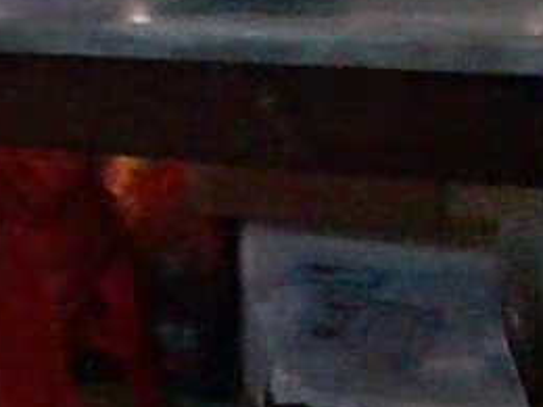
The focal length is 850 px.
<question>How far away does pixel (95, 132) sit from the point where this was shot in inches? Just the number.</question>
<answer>19.2</answer>
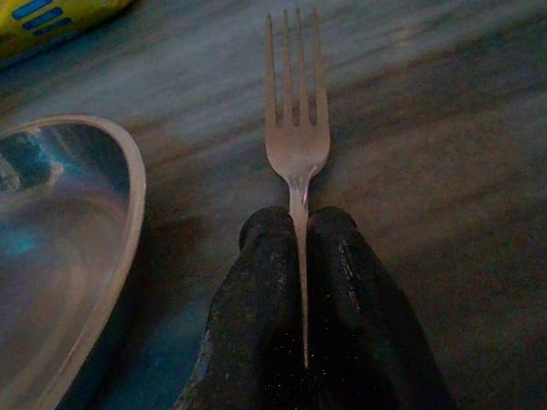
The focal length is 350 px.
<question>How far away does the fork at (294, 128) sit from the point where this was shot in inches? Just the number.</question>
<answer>5.2</answer>
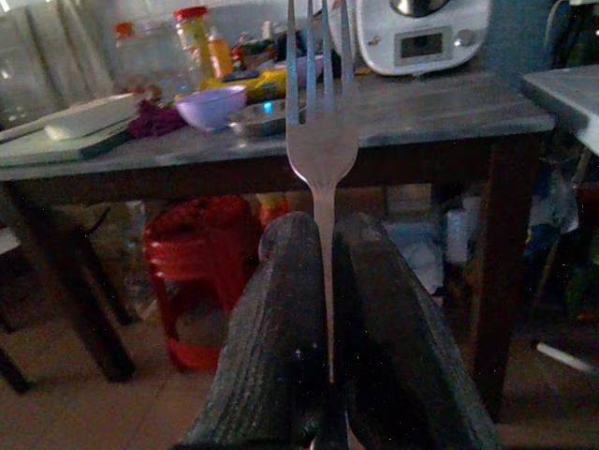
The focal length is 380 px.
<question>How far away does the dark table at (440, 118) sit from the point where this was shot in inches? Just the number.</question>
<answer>21.7</answer>
